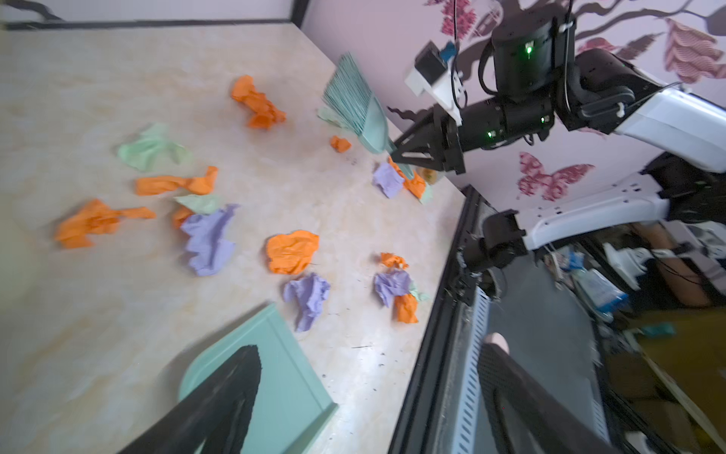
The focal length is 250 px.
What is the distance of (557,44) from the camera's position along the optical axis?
0.859ft

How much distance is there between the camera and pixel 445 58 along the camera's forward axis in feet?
0.955

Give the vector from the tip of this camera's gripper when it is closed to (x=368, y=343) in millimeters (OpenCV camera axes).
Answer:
(5, 126, 286)

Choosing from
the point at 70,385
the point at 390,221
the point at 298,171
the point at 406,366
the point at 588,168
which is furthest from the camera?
the point at 588,168

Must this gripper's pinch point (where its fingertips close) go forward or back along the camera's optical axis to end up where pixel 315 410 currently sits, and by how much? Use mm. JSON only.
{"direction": "forward", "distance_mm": 210}

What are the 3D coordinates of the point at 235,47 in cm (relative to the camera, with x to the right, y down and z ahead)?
(-28.4, -34.1, 54.8)

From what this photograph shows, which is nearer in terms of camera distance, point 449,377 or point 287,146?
point 449,377

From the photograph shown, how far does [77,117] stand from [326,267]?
1.212 ft

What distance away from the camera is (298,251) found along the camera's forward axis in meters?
0.383

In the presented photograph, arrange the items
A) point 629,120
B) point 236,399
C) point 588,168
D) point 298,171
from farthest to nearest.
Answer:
point 588,168, point 298,171, point 629,120, point 236,399

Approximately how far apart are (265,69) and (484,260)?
61.5 cm

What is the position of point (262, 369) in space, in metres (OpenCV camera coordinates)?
(-0.121, 0.166, 0.296)

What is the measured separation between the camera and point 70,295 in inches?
9.60

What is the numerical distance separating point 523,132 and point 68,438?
1.726ft

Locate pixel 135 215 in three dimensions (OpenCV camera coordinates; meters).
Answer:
(-0.272, -0.002, 0.299)

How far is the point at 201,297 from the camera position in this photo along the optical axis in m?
0.299

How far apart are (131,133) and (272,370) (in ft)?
1.148

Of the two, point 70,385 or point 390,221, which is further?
point 390,221

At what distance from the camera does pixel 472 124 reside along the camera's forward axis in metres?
0.330

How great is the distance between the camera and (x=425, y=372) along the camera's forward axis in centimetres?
40.6

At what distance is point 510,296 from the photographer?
2.075 ft

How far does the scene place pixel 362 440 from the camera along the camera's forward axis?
12.35 inches

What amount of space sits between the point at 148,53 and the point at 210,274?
380 millimetres

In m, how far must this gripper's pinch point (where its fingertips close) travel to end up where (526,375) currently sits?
0.052

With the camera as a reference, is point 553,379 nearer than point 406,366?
No

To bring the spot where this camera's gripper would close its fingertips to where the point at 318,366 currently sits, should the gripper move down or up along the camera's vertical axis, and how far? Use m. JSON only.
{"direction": "down", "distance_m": 0.130}

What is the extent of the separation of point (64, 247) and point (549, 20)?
531 millimetres
